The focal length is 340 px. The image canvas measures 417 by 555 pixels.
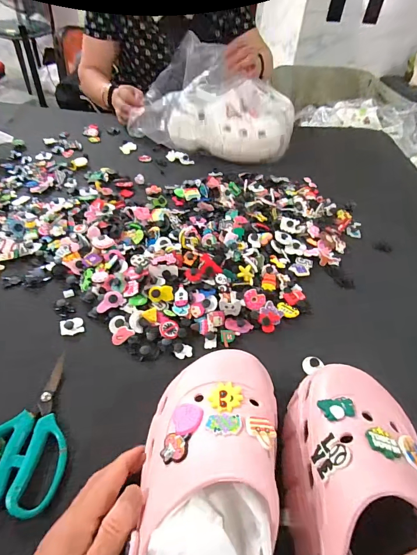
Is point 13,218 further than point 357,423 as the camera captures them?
Yes

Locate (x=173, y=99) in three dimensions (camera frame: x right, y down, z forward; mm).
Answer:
(-74, -379, 718)

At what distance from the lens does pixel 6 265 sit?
484mm

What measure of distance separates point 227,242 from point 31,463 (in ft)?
1.188

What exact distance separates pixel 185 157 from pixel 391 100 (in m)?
1.089

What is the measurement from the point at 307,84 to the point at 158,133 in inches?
35.84

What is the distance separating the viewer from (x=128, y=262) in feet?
1.563

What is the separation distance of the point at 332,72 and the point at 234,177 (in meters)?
1.001

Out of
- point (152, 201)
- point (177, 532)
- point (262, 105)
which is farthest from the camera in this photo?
point (262, 105)

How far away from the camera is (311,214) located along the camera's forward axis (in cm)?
59.6

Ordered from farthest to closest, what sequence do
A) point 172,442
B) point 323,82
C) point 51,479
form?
point 323,82 > point 51,479 > point 172,442

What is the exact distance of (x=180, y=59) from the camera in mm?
800

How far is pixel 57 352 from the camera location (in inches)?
15.38

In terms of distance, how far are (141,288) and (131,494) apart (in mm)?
252

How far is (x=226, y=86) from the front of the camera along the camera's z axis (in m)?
0.748

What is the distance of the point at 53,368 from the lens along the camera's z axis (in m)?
0.377

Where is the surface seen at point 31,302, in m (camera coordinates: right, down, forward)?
(-0.230, 0.032, 0.438)

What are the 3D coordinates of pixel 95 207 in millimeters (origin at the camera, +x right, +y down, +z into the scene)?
(-186, -114, 553)

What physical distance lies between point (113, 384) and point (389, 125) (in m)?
1.303

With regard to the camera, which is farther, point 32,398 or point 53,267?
point 53,267

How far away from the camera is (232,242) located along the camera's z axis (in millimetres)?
520

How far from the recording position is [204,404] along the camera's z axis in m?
0.281

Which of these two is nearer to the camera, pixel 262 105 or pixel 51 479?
pixel 51 479
